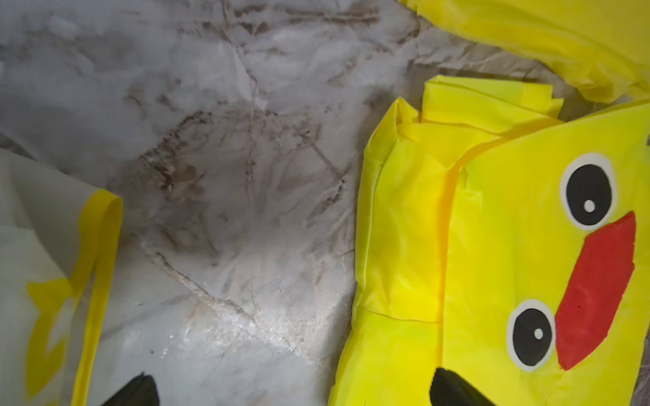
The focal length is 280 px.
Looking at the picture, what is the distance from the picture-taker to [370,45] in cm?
16.6

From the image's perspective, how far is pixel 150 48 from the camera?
0.13 metres

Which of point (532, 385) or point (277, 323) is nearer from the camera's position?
point (277, 323)

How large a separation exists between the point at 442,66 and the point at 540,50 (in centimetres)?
5.7

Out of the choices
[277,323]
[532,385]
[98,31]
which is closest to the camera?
[98,31]

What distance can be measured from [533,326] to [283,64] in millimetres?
229

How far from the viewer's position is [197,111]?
0.448ft

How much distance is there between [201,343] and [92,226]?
79 mm

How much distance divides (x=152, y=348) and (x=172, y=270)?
0.04m

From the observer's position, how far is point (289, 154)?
155 mm

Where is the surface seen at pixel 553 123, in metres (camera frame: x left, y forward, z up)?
(-0.146, 0.204, 0.047)

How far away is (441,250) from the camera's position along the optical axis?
0.543ft

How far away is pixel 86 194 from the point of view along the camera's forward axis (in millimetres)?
122

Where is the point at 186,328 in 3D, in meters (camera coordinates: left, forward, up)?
(0.074, 0.142, -0.063)

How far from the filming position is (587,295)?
229mm

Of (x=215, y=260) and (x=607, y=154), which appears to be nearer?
(x=215, y=260)

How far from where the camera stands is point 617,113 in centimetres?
21.3

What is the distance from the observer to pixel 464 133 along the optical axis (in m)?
0.17

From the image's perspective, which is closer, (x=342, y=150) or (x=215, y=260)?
(x=215, y=260)

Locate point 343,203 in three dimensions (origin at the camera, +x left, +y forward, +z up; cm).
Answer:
(-1.0, 17.0, -0.1)

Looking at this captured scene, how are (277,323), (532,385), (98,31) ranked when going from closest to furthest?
(98,31) → (277,323) → (532,385)

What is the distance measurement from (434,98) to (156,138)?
144mm

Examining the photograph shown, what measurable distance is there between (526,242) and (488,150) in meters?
0.07
